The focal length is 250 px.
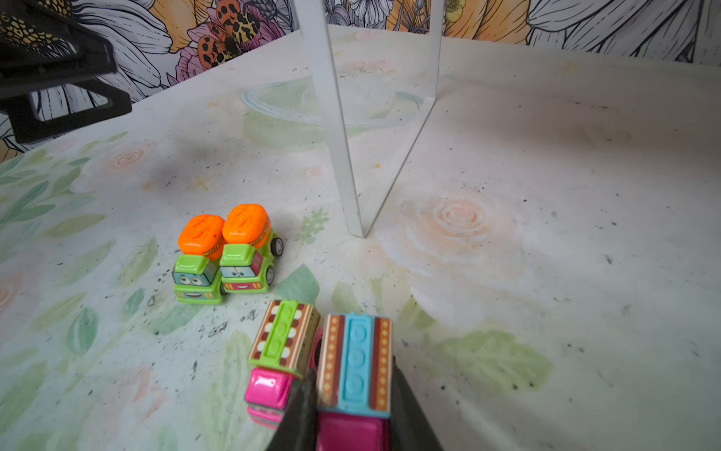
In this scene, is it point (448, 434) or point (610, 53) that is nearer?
point (448, 434)

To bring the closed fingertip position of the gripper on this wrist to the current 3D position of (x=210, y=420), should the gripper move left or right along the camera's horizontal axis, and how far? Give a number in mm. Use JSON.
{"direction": "left", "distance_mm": 73}

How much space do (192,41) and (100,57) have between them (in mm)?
464

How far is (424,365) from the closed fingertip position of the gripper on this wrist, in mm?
54

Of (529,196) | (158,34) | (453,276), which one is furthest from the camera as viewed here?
(158,34)

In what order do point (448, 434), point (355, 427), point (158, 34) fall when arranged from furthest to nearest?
point (158, 34) → point (448, 434) → point (355, 427)

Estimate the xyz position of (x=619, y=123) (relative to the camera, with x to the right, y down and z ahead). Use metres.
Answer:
(0.235, -0.095, 0.223)

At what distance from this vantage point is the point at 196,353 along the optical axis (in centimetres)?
15.2

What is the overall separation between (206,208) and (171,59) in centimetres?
43.2

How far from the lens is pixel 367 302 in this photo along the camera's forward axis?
15.5 centimetres

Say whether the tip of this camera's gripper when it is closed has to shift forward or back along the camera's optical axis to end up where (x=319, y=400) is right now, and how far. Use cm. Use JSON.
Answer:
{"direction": "back", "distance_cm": 1.7}

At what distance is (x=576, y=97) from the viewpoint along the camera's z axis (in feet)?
0.843

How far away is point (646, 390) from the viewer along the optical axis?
11.3cm

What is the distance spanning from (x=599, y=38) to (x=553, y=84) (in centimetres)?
12.5

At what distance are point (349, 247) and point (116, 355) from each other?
160 mm

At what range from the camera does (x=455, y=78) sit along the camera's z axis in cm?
31.7

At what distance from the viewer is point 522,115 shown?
0.252 m

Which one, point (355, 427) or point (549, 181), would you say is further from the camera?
point (549, 181)

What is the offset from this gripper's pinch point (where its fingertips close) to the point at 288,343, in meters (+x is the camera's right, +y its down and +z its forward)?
(-0.028, -0.007, 0.018)

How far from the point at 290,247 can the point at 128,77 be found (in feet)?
1.677

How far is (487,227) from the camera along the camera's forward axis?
0.581 ft

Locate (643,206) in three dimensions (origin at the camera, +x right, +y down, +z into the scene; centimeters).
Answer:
(19.5, -2.1, 17.0)

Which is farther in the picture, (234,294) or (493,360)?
(234,294)

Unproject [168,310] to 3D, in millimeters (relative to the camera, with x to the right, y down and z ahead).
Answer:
(-126, 46, 172)

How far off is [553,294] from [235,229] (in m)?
0.190

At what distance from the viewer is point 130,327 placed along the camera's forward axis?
0.552 feet

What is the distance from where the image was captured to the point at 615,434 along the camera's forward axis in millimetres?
106
